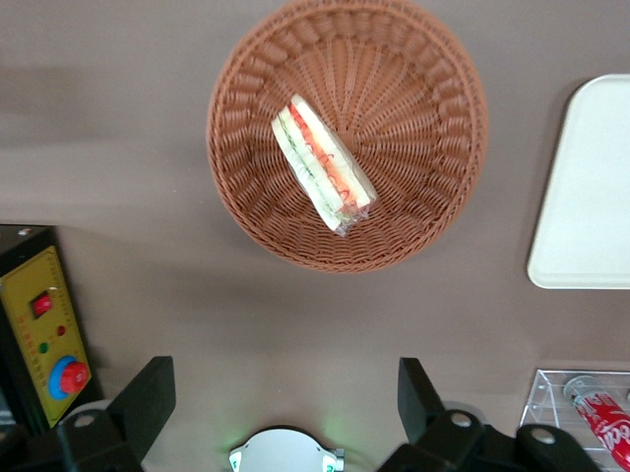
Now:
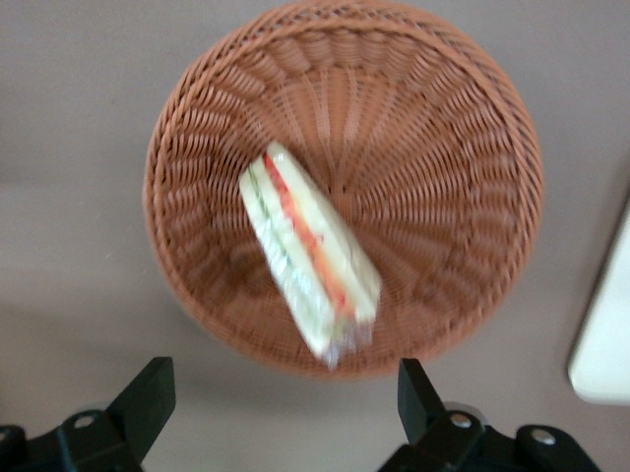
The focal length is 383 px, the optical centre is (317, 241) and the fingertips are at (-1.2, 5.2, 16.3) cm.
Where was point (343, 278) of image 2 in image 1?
[347, 180]
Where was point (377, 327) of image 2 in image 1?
[376, 235]
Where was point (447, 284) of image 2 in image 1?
[426, 198]
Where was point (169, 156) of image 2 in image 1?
[224, 108]
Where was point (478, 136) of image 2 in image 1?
[442, 82]
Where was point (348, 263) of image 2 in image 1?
[351, 171]
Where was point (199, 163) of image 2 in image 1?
[242, 114]
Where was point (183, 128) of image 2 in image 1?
[233, 87]
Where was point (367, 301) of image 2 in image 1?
[365, 195]
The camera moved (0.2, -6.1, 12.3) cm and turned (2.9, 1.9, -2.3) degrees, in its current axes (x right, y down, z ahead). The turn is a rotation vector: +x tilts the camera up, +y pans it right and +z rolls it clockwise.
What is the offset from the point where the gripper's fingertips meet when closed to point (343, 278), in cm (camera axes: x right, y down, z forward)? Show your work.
Same point in image 1: (347, 180)
Lens distortion: small
Corrected for the turn = (347, 180) rotated by (-2.9, -1.9, 2.3) degrees = (336, 201)
Parallax in y = 201 - 278 = -77 px
Pixels from centre = 201 - 241 = -40 px
Depth = (focal length × move down - pixels from centre × move ahead) / parallax = (383 × (-6.1) - (-40) × 12.3) / (-77) = (-2336.3 - (-492)) / (-77) = -1844.3 / (-77) = 24.0 cm
Right of the camera = (x - centre x) × depth / focal length = (343 - 317) × 24.0 / 383 = 1.6 cm
Down from the camera = (y - centre y) × depth / focal length = (278 - 241) × 24.0 / 383 = 2.3 cm
From the fingertips = (right, down, depth) - fingertips = (1.6, 2.3, 24.0) - (-1.2, 5.2, 16.3) = (2.8, -2.9, 7.7) cm
If I closed now, would that point be between the fingertips? no
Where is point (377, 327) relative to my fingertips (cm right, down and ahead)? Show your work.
Same point in image 1: (376, 235)
Lens distortion: small
Corrected for the turn = (376, 235) rotated by (-2.9, -1.9, 2.3) degrees = (363, 256)
Parallax in y = 256 - 327 = -71 px
Pixels from centre = 256 - 241 = 15 px
Depth = (focal length × move down - pixels from centre × move ahead) / parallax = (383 × (-6.1) - 15 × 12.3) / (-71) = (-2336.3 - 184.5) / (-71) = -2520.8 / (-71) = 35.5 cm
Right of the camera = (x - centre x) × depth / focal length = (377 - 317) × 35.5 / 383 = 5.6 cm
Down from the camera = (y - centre y) × depth / focal length = (327 - 241) × 35.5 / 383 = 8.0 cm
From the fingertips = (right, down, depth) - fingertips = (5.6, 8.0, 35.5) - (-1.2, 5.2, 16.3) = (6.8, 2.8, 19.2) cm
If I closed now, would that point be between the fingertips? no
